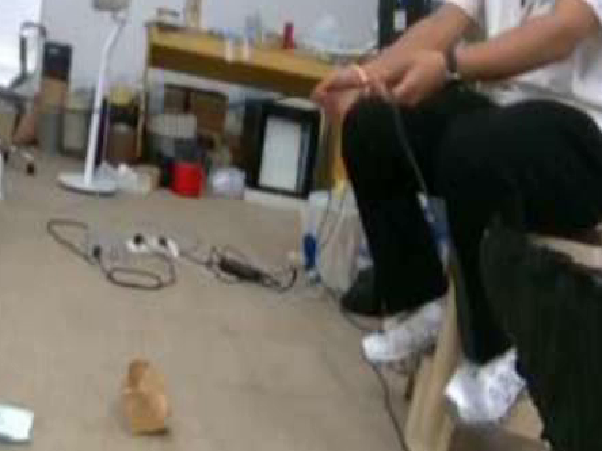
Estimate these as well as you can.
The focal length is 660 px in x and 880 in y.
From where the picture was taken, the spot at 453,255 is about 158.9 centimeters away.
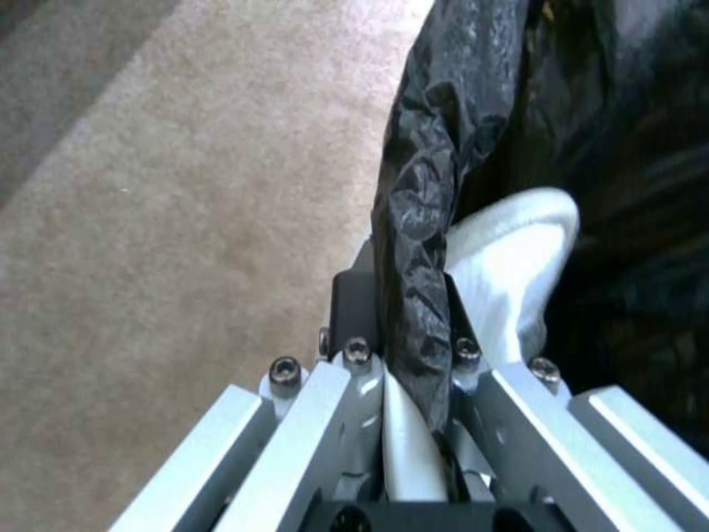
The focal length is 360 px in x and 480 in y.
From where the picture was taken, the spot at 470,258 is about 13.9 centimeters away.
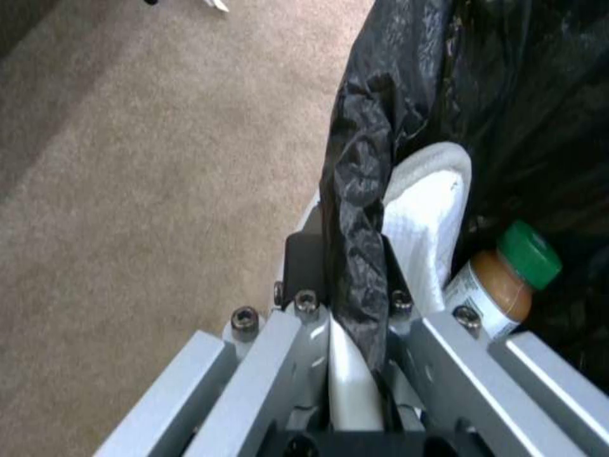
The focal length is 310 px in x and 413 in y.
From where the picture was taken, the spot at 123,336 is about 40.1 centimeters away.
